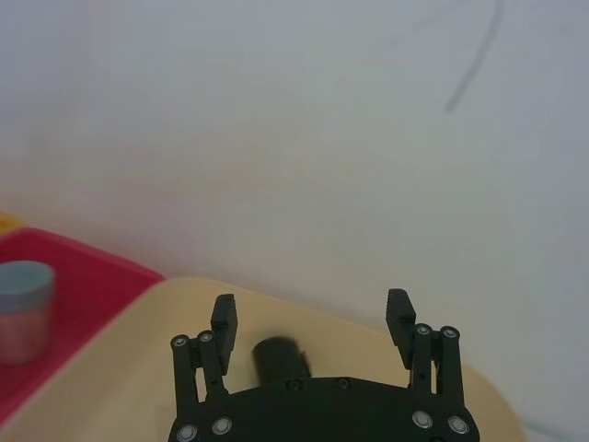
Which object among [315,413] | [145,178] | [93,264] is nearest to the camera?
[315,413]

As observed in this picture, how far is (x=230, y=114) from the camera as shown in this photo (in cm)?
37.9

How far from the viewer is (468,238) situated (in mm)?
377

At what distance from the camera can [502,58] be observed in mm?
322

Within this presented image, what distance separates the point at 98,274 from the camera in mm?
384

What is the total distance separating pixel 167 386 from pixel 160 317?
0.07 metres

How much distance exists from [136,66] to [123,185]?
0.442 ft

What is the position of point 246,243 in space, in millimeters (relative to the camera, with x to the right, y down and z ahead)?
(-57, 27, 423)

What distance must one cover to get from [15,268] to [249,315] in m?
0.22

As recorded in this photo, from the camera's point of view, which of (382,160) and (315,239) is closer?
(382,160)

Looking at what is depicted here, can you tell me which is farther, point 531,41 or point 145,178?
point 145,178

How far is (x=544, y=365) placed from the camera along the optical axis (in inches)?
16.02

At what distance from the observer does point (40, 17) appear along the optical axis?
38.2 centimetres

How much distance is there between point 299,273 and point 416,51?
25.8 cm

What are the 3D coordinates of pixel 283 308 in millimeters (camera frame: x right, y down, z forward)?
(-12, 95, 388)

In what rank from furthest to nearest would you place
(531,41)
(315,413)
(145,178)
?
1. (145,178)
2. (531,41)
3. (315,413)

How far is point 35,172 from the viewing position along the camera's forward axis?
17.50 inches

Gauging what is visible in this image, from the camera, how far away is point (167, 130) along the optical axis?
396 mm

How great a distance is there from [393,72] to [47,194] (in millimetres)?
432

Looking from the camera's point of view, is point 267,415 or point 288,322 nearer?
point 267,415

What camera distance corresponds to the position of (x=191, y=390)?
0.12 metres

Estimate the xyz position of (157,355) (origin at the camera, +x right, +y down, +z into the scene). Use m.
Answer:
(-0.141, 0.140, 0.372)

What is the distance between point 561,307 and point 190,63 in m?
0.47
